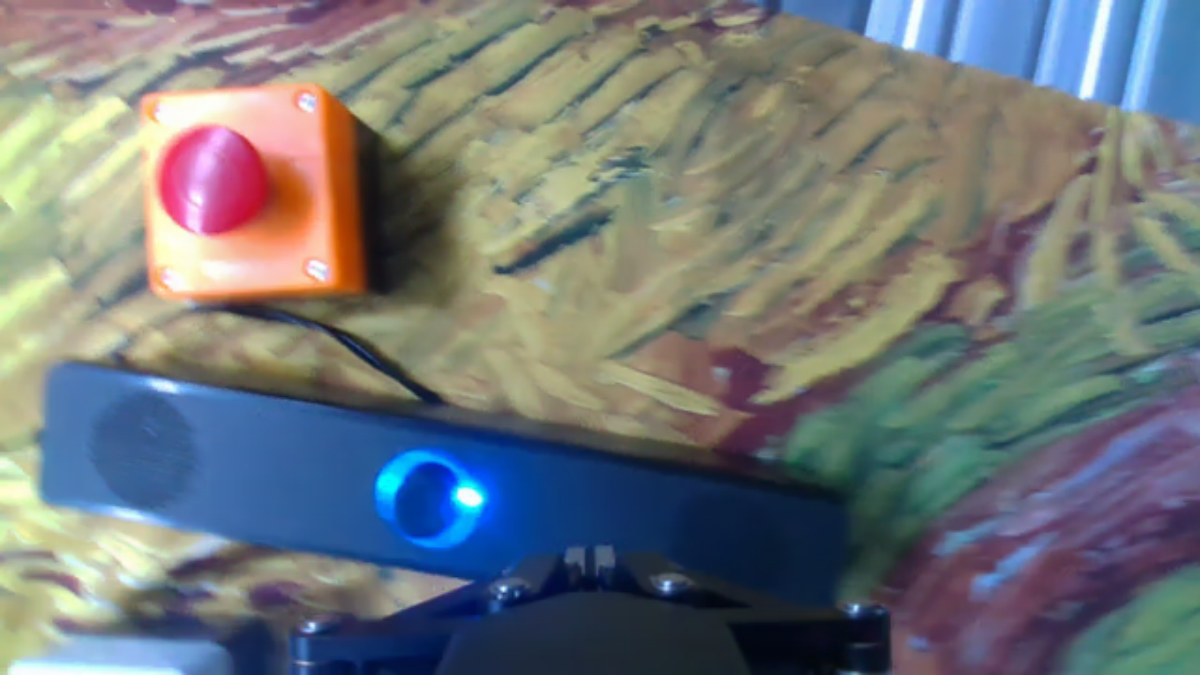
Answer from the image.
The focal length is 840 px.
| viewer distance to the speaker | 32.7 centimeters |
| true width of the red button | 3.9 centimeters |
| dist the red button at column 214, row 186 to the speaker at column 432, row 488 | 13.6 centimeters |
